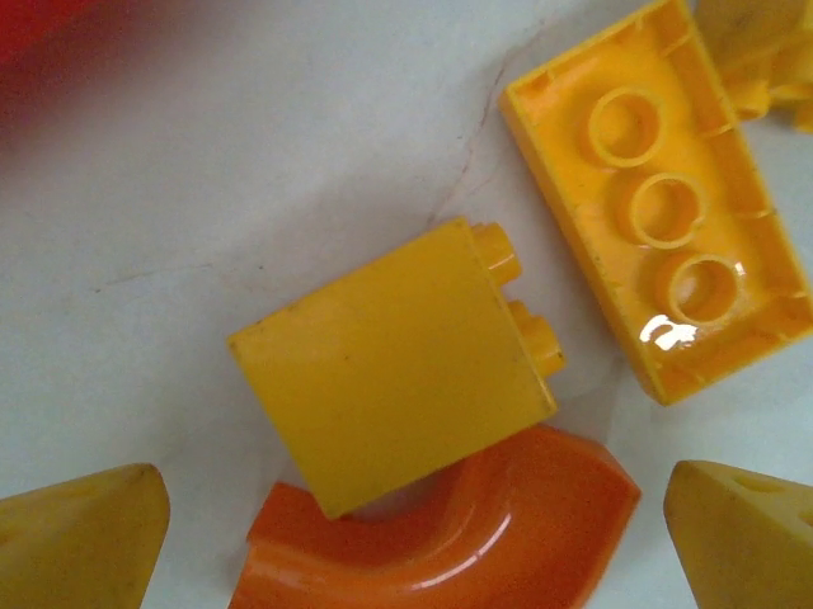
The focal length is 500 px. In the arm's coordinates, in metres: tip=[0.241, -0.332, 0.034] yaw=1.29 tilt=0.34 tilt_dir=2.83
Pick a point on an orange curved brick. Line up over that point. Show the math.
Orange curved brick: at (508, 539)
Where the gripper would land: (414, 467)
Gap right in the picture ≈ 0.018 m
Gap up in the picture ≈ -0.013 m
Picture right, in the arm's axes = (cos(yaw), sin(yaw)) = (cos(1.29), sin(1.29)) = (0.277, 0.961)
Picture up, in the arm's axes = (-sin(yaw), cos(yaw)) = (-0.961, 0.277)
Move = gap right × picture right + gap up × picture up = 0.018 × (0.277, 0.961) + (-0.013) × (-0.961, 0.277) = (0.017, 0.014) m
Goal = tip + move = (0.241, -0.332) + (0.017, 0.014) = (0.258, -0.318) m
Length of the move = √(0.017² + 0.014²) = 0.022 m
Lined up before moving (within 0.02 m)? 0.022 ≥ 0.02, so no
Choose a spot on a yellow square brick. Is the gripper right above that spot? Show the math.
Yellow square brick: at (388, 363)
Where the gripper would land: (414, 467)
Gap right in the picture ≈ -0.004 m
Gap up in the picture ≈ 0.029 m
Picture right, in the arm's axes = (cos(yaw), sin(yaw)) = (cos(1.29), sin(1.29)) = (0.277, 0.961)
Picture up, in the arm's axes = (-sin(yaw), cos(yaw)) = (-0.961, 0.277)
Move = gap right × picture right + gap up × picture up = -0.004 × (0.277, 0.961) + 0.029 × (-0.961, 0.277) = (-0.029, 0.004) m
Goal = tip + move = (0.241, -0.332) + (-0.029, 0.004) = (0.212, -0.328) m
Length of the move = √((-0.029)² + 0.004²) = 0.029 m
Lined up (within 0.02 m)? 0.029 ≥ 0.02, so no
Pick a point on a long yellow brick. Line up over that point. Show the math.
Long yellow brick: at (661, 248)
Where the gripper would land: (414, 467)
Gap right in the picture ≈ 0.044 m
Gap up in the picture ≈ 0.044 m
Picture right, in the arm's axes = (cos(yaw), sin(yaw)) = (cos(1.29), sin(1.29)) = (0.277, 0.961)
Picture up, in the arm's axes = (-sin(yaw), cos(yaw)) = (-0.961, 0.277)
Move = gap right × picture right + gap up × picture up = 0.044 × (0.277, 0.961) + 0.044 × (-0.961, 0.277) = (-0.030, 0.054) m
Goal = tip + move = (0.241, -0.332) + (-0.030, 0.054) = (0.211, -0.278) m
Length of the move = √((-0.030)² + 0.054²) = 0.062 m
Lined up before moving (within 0.02 m)? 0.062 ≥ 0.02, so no
